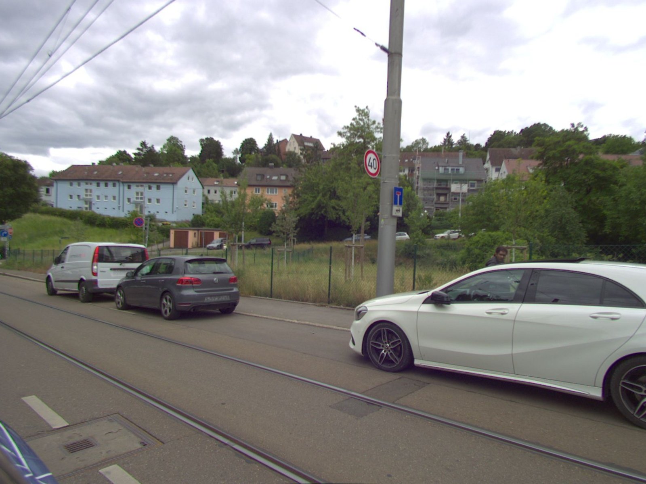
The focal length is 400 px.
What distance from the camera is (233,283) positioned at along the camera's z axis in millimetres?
9870

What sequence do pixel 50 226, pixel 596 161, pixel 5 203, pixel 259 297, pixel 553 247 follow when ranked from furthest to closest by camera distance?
1. pixel 50 226
2. pixel 5 203
3. pixel 596 161
4. pixel 553 247
5. pixel 259 297

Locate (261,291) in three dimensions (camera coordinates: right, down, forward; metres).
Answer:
(-2.02, 1.56, 13.27)

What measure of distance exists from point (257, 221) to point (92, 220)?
6722 centimetres

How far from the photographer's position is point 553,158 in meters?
45.3

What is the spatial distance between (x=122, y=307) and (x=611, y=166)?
1828 inches

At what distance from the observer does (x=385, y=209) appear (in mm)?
9041

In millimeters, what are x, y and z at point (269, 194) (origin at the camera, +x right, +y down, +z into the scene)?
(-10402, -9155, 79176)

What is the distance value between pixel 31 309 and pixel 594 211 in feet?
161

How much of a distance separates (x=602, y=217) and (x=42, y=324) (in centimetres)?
5169

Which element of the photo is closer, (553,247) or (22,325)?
(22,325)

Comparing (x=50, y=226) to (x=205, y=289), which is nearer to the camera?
(x=205, y=289)

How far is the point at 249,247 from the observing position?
53961 millimetres

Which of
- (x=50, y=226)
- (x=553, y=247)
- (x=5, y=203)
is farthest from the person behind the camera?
(x=50, y=226)

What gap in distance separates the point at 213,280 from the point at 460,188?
7509cm

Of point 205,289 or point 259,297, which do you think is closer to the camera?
point 205,289

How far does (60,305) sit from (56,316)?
3054 millimetres

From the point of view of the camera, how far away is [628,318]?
350cm

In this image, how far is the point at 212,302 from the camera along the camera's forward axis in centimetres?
922

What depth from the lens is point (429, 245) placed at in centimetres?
4726

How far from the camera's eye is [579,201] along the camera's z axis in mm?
41560

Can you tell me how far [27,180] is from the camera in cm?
6299

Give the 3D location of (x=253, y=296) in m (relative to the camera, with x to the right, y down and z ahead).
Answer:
(-2.27, 1.75, 13.25)
